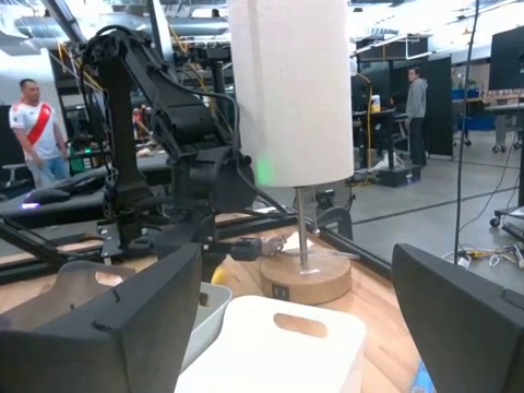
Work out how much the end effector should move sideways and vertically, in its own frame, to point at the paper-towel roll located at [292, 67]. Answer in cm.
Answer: right 1.9 centimeters / up 5.6 centimeters
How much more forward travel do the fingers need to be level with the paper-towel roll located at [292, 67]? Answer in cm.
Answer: 32.7 centimeters
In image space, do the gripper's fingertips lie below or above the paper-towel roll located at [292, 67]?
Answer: below
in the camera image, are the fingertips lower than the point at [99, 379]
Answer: no
